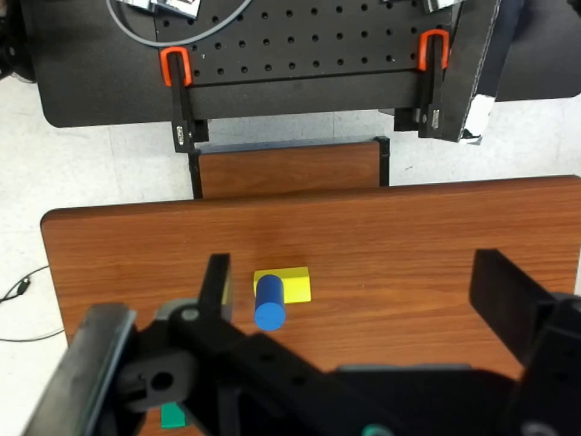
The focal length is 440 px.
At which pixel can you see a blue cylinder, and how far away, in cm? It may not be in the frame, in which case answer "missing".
(x=270, y=300), 40 centimetres
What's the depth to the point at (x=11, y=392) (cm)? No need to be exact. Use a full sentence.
The range from the camera to the point at (x=11, y=392) is 150 centimetres.
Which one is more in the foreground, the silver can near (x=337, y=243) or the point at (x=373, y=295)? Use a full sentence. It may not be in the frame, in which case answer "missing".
missing
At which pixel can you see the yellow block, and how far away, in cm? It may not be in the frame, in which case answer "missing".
(x=298, y=284), 46 centimetres
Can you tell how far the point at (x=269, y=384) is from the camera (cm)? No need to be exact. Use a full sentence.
Along the camera's viewing axis, the point at (x=269, y=384) is 8 centimetres out.
